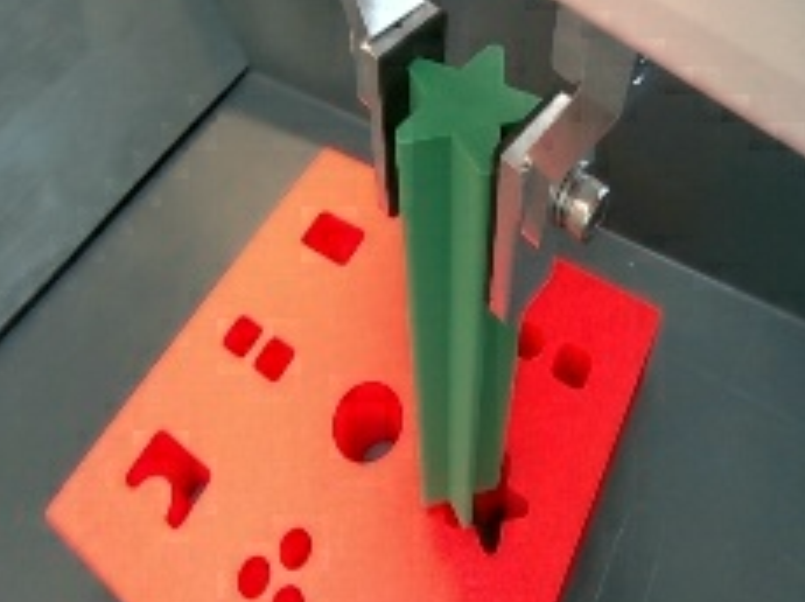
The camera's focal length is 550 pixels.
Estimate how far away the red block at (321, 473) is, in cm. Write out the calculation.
Real size ≈ 23.0 cm
Edge pixels: (141, 386), (556, 588)
Apparent size = √((556 - 141)² + (588 - 386)²) = 462 px
Depth = focal length × real size / apparent size = 550 × 23.0 / 462 = 27.4 cm
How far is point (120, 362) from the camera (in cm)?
37.3
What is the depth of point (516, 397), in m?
0.273
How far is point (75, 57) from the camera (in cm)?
43.7
